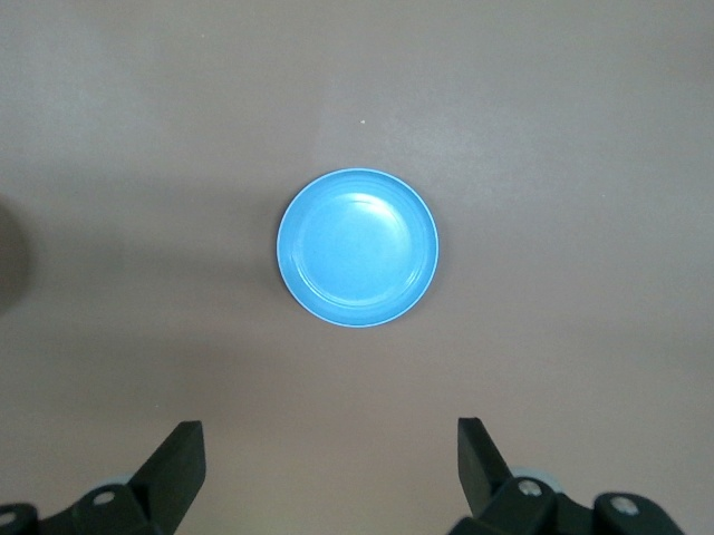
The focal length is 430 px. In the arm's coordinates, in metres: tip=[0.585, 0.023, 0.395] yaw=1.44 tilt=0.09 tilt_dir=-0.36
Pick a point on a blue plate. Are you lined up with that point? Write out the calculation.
Blue plate: at (358, 240)
Where the gripper would land: (353, 255)
Error right in the image ≈ 0.007 m
Error up in the image ≈ 0.018 m
Image right, in the arm's axes = (cos(yaw), sin(yaw)) = (cos(1.44), sin(1.44)) = (0.130, 0.991)
Image up, in the arm's axes = (-sin(yaw), cos(yaw)) = (-0.991, 0.130)
Move = error right * image right + error up * image up = 0.007 * (0.130, 0.991) + 0.018 * (-0.991, 0.130) = (-0.017, 0.009) m
New position = tip + move = (0.585, 0.023) + (-0.017, 0.009) = (0.568, 0.032) m
Length of the move = sqrt((-0.017)^2 + 0.009^2) = 0.019 m
Lined up (within 0.02 m)? 0.019 < 0.02, so yes
